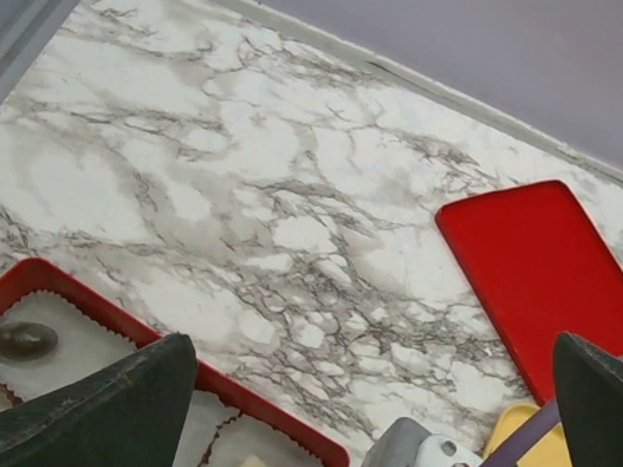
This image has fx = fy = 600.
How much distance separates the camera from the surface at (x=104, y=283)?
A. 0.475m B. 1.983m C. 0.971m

A. 0.475m

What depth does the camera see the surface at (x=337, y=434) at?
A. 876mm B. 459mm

B. 459mm

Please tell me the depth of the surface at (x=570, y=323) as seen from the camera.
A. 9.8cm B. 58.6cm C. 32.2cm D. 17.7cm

B. 58.6cm

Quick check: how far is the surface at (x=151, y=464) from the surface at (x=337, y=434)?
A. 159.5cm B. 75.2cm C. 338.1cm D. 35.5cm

D. 35.5cm

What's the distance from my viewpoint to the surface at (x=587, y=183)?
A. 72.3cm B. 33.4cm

A. 72.3cm

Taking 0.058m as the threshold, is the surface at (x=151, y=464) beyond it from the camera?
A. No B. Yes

B. Yes

